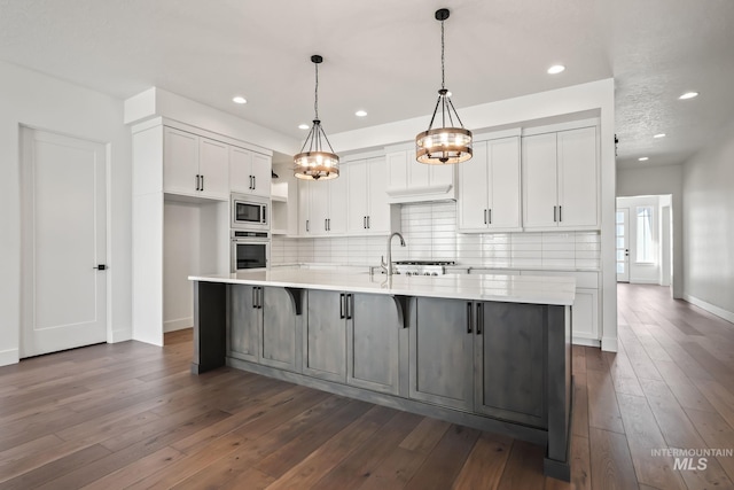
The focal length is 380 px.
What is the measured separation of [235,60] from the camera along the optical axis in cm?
364

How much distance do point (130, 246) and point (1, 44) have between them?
7.45ft

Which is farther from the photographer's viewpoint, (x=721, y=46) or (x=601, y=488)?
(x=721, y=46)

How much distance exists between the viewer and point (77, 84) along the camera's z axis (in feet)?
13.9

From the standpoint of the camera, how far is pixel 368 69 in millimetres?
3816

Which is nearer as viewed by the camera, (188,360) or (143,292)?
(188,360)

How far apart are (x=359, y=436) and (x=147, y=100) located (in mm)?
4296

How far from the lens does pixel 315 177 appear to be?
3.62 meters

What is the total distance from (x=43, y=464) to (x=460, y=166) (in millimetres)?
4830

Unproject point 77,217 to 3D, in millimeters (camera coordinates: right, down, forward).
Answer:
(-3273, -311, 4324)

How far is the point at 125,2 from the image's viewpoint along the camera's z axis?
9.13ft

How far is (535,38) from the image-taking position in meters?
3.23

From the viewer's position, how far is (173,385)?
314 centimetres

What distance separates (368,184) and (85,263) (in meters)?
3.80

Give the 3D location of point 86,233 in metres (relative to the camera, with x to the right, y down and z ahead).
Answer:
(-3.23, -0.13, 4.41)

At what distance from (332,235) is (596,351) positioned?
3995 mm

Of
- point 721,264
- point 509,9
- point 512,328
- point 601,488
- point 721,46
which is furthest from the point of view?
point 721,264

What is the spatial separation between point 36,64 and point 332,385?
13.8ft

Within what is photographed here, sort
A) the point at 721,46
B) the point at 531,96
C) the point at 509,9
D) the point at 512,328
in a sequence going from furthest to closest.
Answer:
the point at 531,96 > the point at 721,46 > the point at 509,9 > the point at 512,328

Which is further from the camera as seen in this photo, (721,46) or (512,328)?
(721,46)

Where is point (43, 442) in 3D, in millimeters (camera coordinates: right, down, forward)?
(-1872, 1140, 2211)

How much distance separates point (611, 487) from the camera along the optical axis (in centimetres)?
178

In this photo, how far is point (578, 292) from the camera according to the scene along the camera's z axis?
14.5 feet
